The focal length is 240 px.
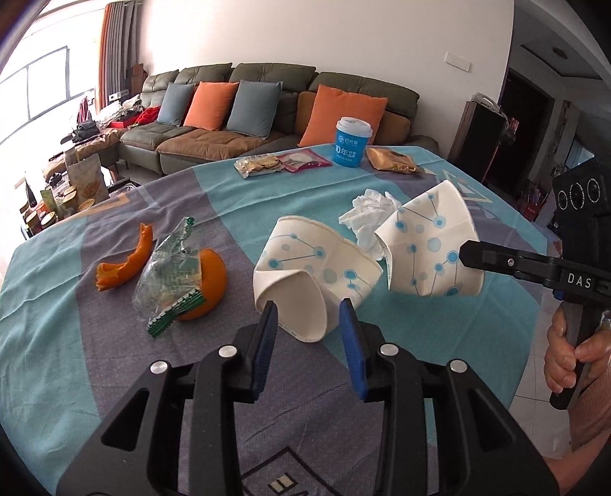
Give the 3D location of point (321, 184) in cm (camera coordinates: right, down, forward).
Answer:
(1.8, -8.5, 31.6)

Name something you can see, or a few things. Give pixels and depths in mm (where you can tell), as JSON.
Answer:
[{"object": "dark doorway", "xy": [523, 114]}, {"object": "white wall", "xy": [305, 34]}, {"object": "olive-green sofa", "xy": [288, 77], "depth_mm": 1293}]

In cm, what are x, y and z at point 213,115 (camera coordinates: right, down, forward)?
(-67.9, -93.9, 140.4)

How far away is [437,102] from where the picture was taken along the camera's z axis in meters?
1.18

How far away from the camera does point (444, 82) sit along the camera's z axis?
3.536 ft

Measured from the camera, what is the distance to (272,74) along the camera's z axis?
1331 mm

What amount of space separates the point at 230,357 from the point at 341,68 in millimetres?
1773

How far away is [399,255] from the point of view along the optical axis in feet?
0.53

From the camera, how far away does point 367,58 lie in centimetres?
117.4

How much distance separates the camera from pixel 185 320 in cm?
14.5

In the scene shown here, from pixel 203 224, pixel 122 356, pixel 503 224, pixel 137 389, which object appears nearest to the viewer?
pixel 137 389

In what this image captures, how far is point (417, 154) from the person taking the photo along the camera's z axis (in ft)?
1.70

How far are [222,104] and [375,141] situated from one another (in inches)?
42.55

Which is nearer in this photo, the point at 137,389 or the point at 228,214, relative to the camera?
the point at 137,389

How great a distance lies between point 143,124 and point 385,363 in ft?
8.21

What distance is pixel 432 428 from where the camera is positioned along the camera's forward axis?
105 mm

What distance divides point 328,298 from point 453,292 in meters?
0.10

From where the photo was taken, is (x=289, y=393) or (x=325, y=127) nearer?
(x=289, y=393)
